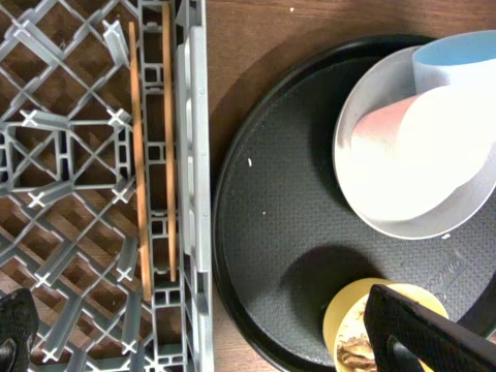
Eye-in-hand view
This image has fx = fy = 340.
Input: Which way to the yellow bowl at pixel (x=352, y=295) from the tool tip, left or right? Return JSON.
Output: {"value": "right"}
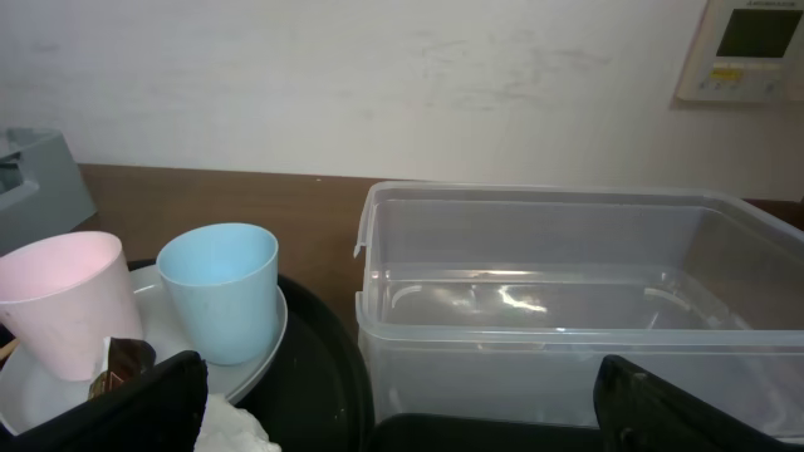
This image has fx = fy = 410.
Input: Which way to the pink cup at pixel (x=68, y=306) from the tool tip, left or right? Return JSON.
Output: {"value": "left"}
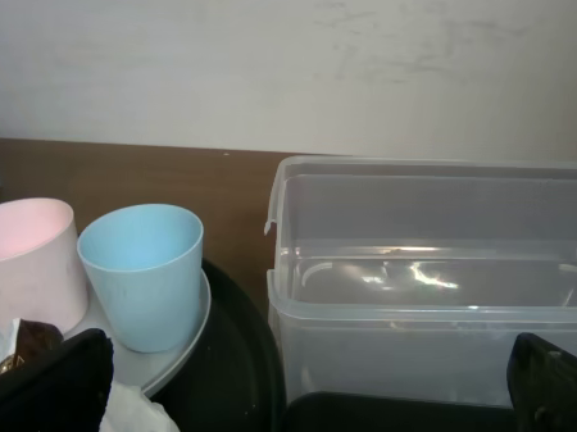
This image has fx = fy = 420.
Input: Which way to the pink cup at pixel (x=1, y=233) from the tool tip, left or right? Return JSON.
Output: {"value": "left"}
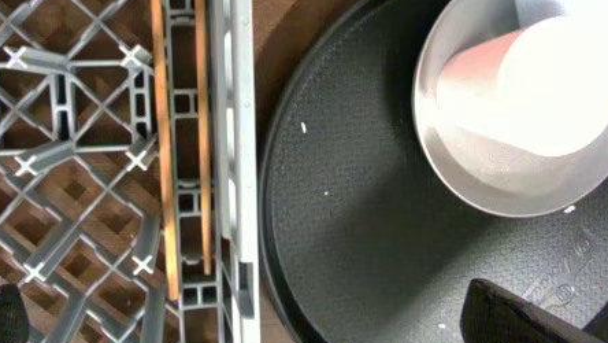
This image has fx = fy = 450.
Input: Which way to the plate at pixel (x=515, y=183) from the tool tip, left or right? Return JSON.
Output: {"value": "right"}
